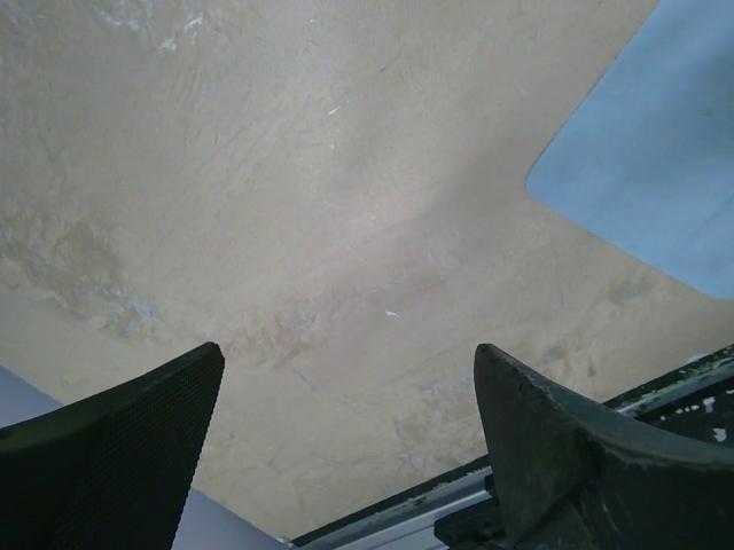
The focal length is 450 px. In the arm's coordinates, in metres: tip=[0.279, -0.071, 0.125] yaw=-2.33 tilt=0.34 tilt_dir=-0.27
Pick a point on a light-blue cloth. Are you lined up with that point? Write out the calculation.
Light-blue cloth: pixel (638, 166)
Where the gripper would land: (390, 221)
Error right in the picture ≈ 0.119 m
Error up in the picture ≈ 0.037 m
Picture right, in the arm's axes = (cos(yaw), sin(yaw)) = (cos(-2.33), sin(-2.33)) = (-0.688, -0.725)
Picture up, in the arm's axes = (-sin(yaw), cos(yaw)) = (0.725, -0.688)
Move = error right × picture right + error up × picture up = 0.119 × (-0.688, -0.725) + 0.037 × (0.725, -0.688) = (-0.055, -0.112) m
Goal = tip + move = (0.279, -0.071) + (-0.055, -0.112) = (0.224, -0.183) m
Length of the move = √((-0.055)² + (-0.112)²) = 0.125 m
Lined up (within 0.02 m)? 0.125 ≥ 0.02, so no
